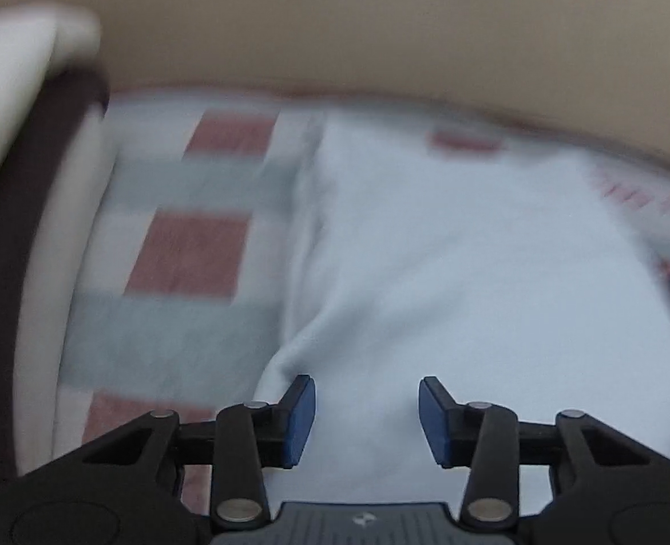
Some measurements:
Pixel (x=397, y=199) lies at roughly 22.4 cm from the camera.
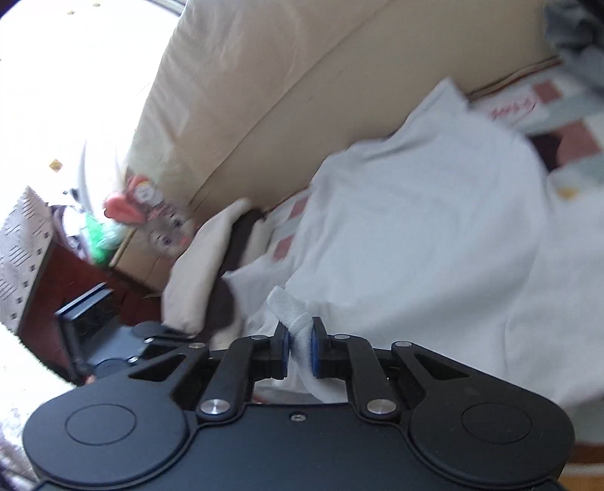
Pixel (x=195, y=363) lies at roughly 7.6 cm from the camera.
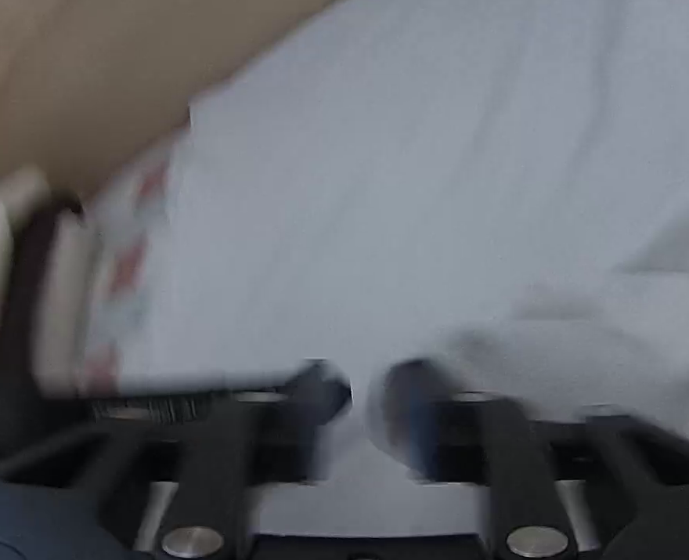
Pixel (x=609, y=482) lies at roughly 6.9 cm from the camera.
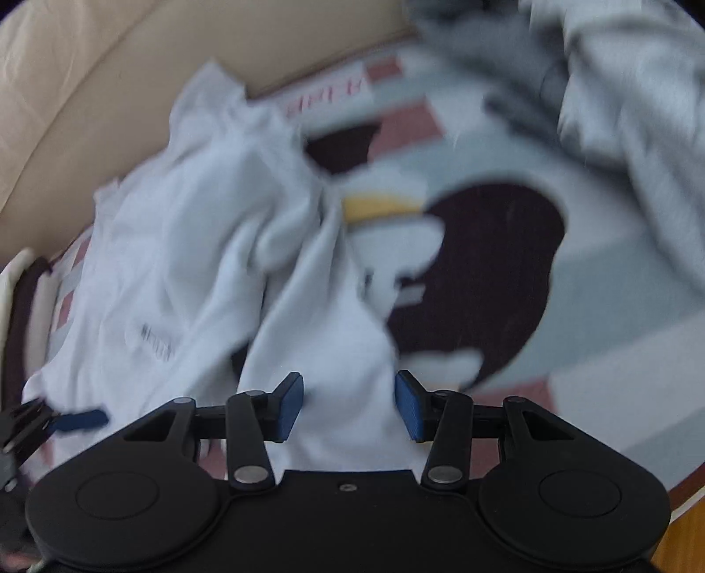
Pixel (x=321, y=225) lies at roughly 20.7 cm from the camera.
